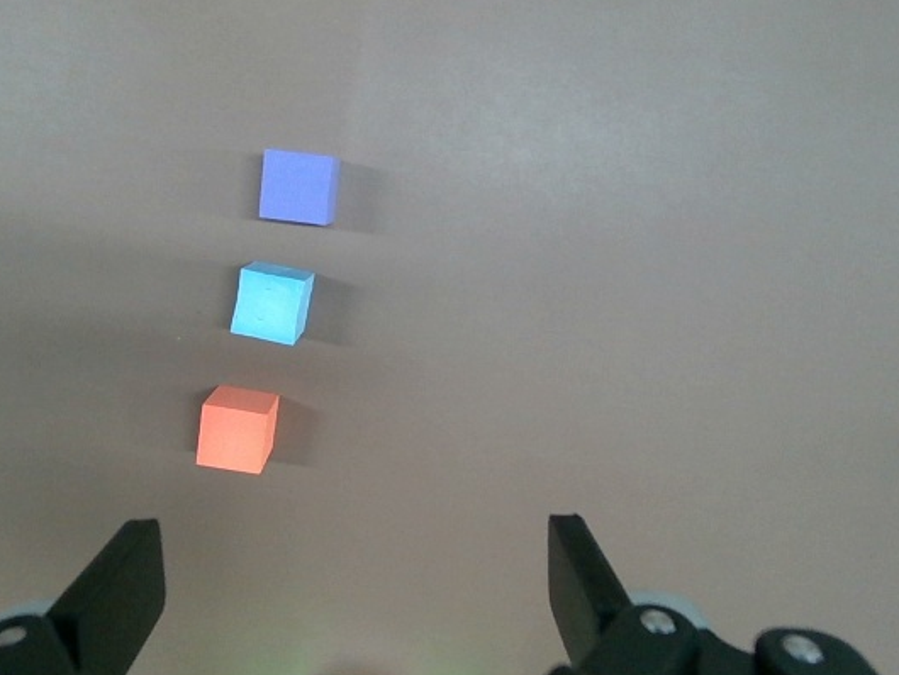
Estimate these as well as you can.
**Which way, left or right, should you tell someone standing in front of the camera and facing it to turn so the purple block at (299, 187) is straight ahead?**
Right.

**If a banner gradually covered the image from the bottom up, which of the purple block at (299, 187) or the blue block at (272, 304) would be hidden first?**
The blue block.

